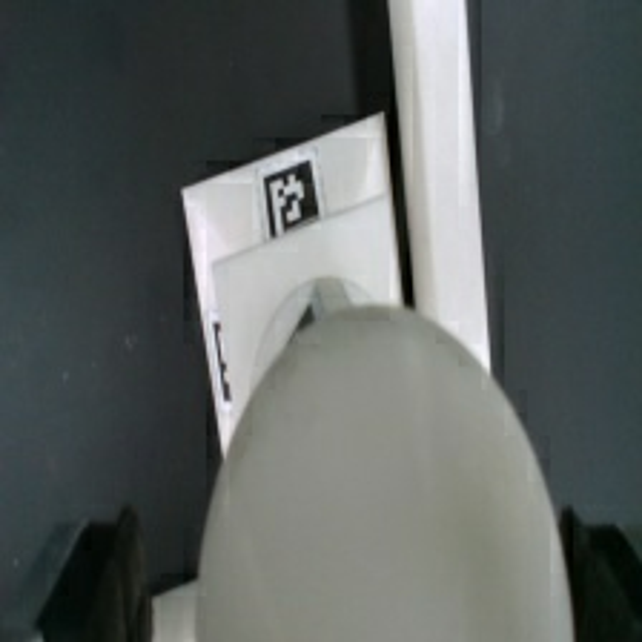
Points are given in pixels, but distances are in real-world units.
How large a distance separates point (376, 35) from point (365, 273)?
3.30 inches

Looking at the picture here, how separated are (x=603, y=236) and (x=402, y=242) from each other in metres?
0.100

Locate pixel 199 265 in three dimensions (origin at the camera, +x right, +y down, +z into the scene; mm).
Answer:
(-55, -12, 195)

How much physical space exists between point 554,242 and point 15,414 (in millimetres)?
249

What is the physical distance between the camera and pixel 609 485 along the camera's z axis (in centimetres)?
23.5

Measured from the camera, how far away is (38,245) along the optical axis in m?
0.190

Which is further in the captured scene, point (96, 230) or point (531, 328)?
point (531, 328)

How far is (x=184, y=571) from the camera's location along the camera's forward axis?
0.212 m

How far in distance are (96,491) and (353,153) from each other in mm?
142

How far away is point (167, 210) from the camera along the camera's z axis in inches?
7.69

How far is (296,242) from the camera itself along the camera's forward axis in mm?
140

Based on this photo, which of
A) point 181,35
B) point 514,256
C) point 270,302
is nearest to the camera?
point 270,302

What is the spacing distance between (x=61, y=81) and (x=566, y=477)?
0.255 m

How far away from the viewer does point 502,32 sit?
0.674ft

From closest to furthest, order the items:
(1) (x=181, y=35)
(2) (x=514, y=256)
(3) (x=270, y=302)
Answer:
(3) (x=270, y=302) → (1) (x=181, y=35) → (2) (x=514, y=256)

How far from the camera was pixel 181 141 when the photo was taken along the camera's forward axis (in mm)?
193

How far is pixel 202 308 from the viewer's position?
0.199 m

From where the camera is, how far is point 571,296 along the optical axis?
8.75 inches

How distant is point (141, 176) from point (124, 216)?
0.012 meters

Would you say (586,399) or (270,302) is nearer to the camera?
(270,302)

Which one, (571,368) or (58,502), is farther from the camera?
(571,368)

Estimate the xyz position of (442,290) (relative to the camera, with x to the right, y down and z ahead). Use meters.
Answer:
(0.047, -0.006, 0.183)

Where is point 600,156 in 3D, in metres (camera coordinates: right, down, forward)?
(0.131, -0.043, 0.217)
